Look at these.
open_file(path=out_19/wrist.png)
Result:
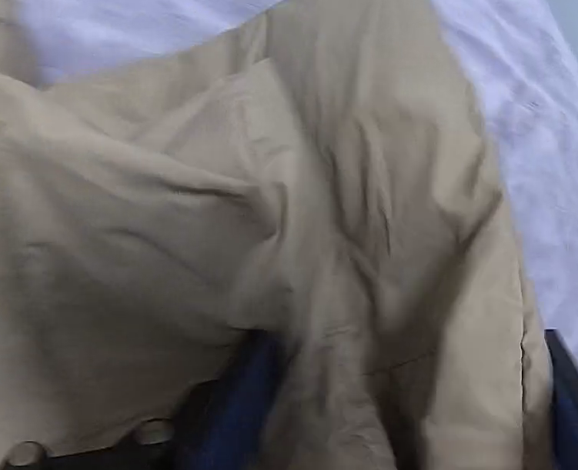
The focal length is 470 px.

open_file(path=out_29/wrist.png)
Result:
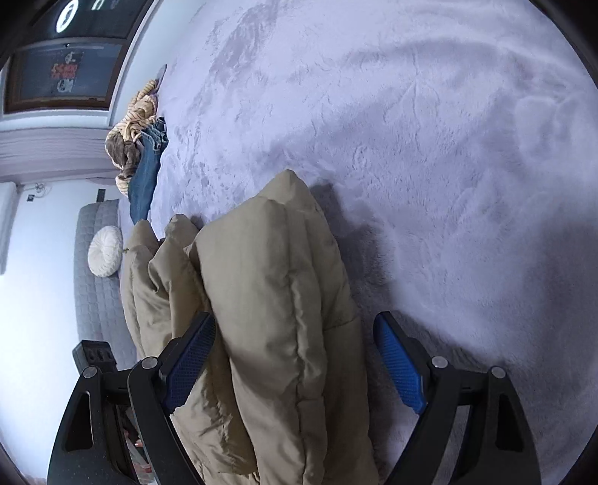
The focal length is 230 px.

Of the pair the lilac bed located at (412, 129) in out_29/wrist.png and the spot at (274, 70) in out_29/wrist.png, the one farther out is the spot at (274, 70) in out_29/wrist.png.
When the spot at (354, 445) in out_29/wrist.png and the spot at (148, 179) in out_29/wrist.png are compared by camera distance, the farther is the spot at (148, 179) in out_29/wrist.png.
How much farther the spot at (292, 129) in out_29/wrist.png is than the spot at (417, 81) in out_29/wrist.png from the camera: 77 millimetres.
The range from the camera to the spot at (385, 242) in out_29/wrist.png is 119 millimetres.
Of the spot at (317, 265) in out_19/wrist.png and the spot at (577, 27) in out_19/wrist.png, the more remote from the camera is the spot at (577, 27) in out_19/wrist.png.
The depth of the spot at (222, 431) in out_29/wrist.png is 100 millimetres.
